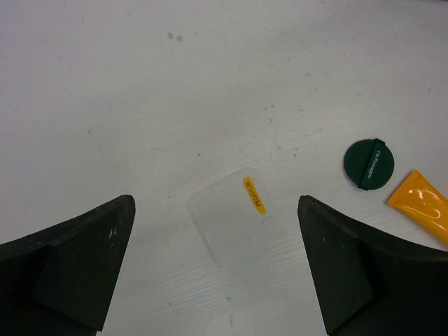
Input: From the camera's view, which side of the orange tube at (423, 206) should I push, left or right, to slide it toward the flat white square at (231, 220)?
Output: Right.
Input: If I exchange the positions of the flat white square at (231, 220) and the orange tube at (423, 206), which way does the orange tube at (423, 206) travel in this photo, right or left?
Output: Left.
